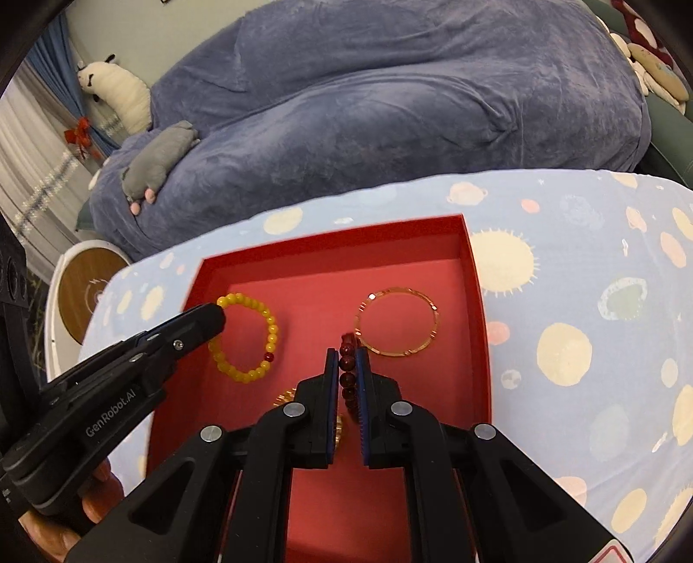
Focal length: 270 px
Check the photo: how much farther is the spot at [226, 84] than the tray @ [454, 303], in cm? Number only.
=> 66.9
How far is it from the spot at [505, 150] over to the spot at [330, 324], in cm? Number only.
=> 67.5
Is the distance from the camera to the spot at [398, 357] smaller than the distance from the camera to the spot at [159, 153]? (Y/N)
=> Y
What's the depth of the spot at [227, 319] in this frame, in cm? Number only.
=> 25.3
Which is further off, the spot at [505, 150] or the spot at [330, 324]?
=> spot at [505, 150]
